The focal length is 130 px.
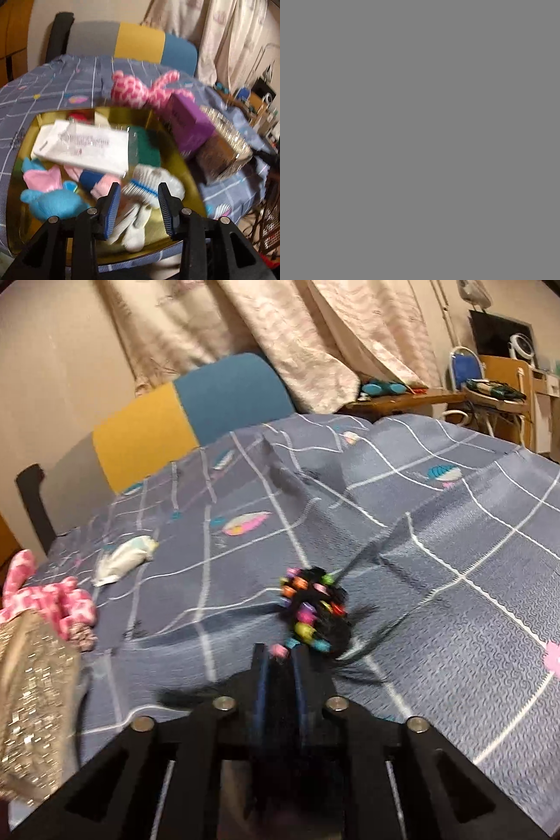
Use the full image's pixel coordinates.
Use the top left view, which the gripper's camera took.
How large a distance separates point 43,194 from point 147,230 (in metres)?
0.154

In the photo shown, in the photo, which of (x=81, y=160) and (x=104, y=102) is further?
(x=104, y=102)

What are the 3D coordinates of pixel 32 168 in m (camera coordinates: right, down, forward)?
(-0.165, 0.040, 0.150)

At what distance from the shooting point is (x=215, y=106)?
643 mm

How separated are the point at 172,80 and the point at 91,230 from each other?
38.5cm

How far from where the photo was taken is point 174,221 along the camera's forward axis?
0.067 meters

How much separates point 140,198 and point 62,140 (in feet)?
0.512

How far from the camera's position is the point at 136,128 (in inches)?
11.13

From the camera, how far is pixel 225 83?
110.6cm

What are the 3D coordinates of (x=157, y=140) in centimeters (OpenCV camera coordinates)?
(3.6, 0.0, 26.9)

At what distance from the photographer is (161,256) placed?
16.0 centimetres

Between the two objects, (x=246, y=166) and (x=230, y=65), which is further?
(x=230, y=65)

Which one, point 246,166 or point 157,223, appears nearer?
point 157,223

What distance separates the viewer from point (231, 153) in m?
0.197

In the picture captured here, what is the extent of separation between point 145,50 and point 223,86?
2.950ft

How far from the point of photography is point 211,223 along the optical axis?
64mm

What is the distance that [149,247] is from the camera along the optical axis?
0.469ft

